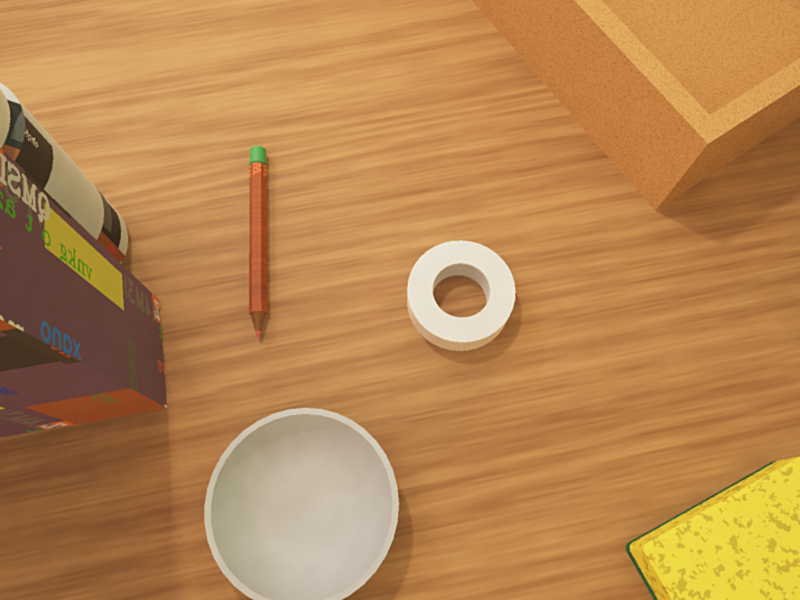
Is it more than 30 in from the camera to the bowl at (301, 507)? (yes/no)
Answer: no
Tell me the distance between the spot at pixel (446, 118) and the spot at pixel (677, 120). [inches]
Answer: 5.6
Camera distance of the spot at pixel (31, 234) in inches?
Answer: 9.8
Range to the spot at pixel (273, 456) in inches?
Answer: 14.0
